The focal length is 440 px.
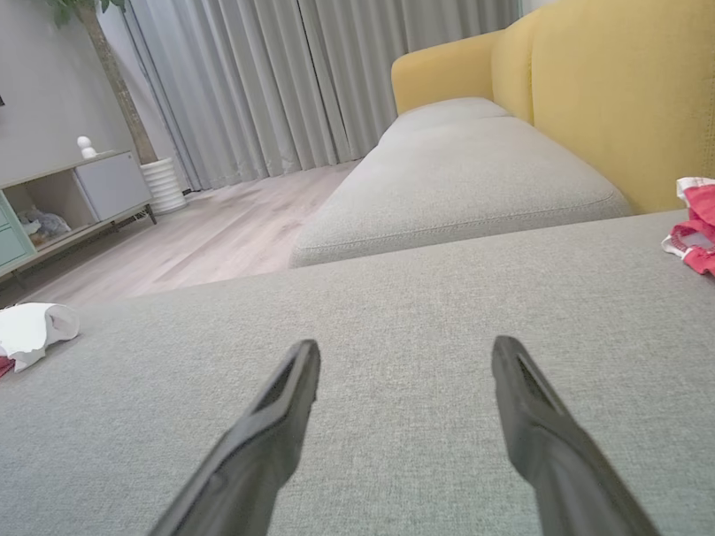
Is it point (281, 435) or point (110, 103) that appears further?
point (110, 103)

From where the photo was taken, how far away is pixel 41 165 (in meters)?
2.841

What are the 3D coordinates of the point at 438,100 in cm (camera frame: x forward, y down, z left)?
(289.5, -107.4, -52.5)

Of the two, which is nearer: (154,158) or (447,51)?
(447,51)

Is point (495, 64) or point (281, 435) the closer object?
point (281, 435)

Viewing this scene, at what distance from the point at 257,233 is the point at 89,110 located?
6.308ft

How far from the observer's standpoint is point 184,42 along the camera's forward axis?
3826 millimetres

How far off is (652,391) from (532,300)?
111mm

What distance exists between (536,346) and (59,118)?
3.578m

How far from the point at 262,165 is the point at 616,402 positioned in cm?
414.1

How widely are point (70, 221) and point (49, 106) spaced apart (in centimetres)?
81.3

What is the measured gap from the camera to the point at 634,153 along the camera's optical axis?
2.233 ft

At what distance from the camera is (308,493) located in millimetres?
203

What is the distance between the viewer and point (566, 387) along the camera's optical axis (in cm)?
21.7

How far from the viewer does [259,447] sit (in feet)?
0.252

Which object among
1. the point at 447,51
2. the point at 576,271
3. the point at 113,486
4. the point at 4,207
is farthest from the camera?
the point at 447,51

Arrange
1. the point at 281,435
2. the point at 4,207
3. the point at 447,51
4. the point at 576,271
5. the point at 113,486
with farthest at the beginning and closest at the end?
1. the point at 447,51
2. the point at 4,207
3. the point at 576,271
4. the point at 113,486
5. the point at 281,435

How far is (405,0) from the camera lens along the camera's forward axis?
343.7 centimetres

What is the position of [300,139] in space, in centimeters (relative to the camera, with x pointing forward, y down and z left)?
(395.3, -109.7, 48.1)

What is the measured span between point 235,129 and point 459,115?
2.653m

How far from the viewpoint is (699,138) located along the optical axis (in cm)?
52.7

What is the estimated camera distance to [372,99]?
3.740 meters

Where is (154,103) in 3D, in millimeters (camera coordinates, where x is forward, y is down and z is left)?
(4023, -1391, 1717)
